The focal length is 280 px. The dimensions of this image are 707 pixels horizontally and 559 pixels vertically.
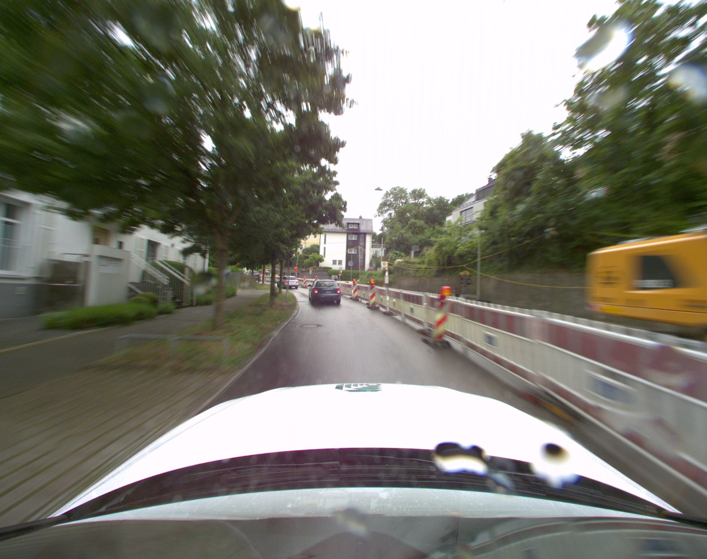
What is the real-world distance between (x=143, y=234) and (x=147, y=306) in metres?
6.85

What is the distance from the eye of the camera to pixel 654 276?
3769 mm

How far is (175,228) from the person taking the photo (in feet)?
25.6

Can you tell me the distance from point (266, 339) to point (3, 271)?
852 centimetres

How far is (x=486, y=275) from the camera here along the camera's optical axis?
1847 centimetres

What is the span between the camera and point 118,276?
10.1m

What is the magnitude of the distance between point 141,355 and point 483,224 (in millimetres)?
17741

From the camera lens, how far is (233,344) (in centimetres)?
528

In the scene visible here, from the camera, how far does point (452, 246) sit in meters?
21.0

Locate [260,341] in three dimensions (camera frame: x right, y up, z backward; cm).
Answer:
(-207, -137, -632)

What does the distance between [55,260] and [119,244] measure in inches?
128

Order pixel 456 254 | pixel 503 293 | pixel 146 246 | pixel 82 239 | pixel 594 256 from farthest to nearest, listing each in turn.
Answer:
pixel 456 254 → pixel 503 293 → pixel 146 246 → pixel 82 239 → pixel 594 256

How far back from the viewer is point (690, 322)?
10.9ft

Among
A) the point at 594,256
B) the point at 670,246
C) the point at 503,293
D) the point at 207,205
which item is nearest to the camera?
the point at 670,246

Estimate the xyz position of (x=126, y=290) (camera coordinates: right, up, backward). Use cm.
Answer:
(-847, -39, -1053)

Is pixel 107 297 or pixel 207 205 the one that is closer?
pixel 207 205

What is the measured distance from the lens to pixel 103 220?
661 cm

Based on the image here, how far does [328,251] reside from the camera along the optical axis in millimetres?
56889

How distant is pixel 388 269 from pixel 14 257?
2966cm

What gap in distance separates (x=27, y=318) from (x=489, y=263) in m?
21.5

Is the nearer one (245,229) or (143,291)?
(245,229)

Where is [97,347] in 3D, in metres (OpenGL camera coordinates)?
(-4.96, -1.30, -5.49)

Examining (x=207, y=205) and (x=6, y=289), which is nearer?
(x=207, y=205)
